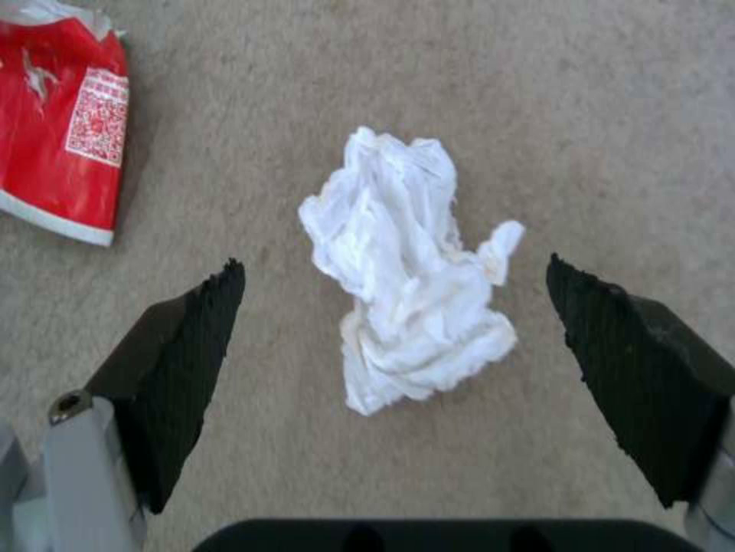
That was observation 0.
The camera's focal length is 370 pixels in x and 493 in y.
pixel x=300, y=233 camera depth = 7.8 inches
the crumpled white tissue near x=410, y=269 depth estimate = 6.8 inches
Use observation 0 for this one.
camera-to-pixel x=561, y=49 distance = 8.6 inches
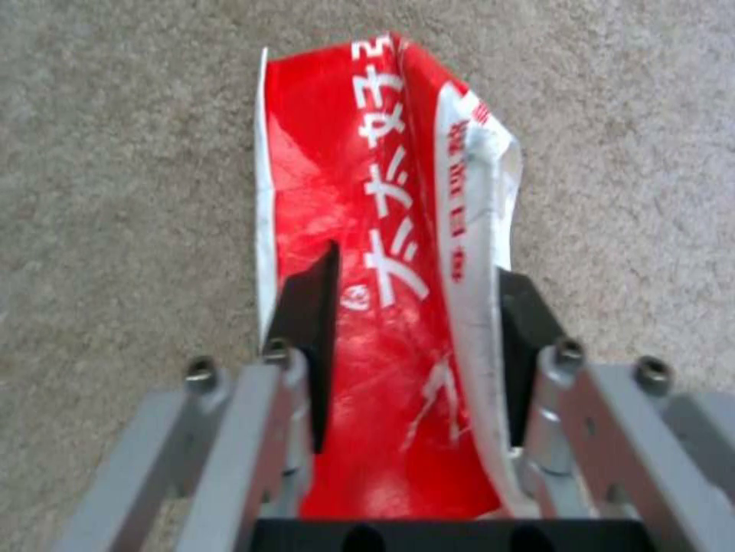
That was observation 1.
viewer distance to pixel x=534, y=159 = 6.8 inches
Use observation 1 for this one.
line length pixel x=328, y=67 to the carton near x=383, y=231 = 2.2 inches
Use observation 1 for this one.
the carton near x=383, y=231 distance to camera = 5.4 inches
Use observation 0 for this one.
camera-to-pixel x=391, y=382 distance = 6.7 inches
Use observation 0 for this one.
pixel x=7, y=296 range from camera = 7.6 inches
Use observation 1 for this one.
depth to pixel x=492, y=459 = 4.2 inches
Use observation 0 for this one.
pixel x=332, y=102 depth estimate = 8.4 inches
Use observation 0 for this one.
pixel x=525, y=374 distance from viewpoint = 7.2 inches
